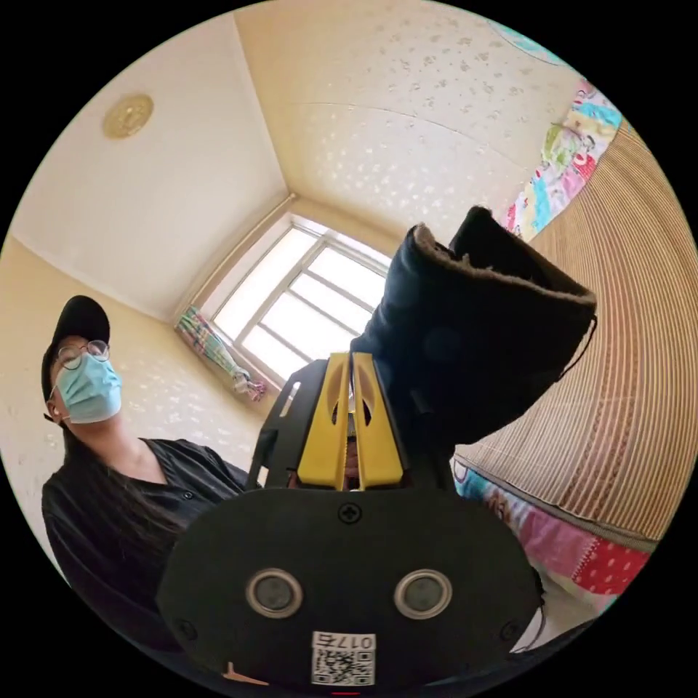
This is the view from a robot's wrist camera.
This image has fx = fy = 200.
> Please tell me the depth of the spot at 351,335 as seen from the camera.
2085 millimeters
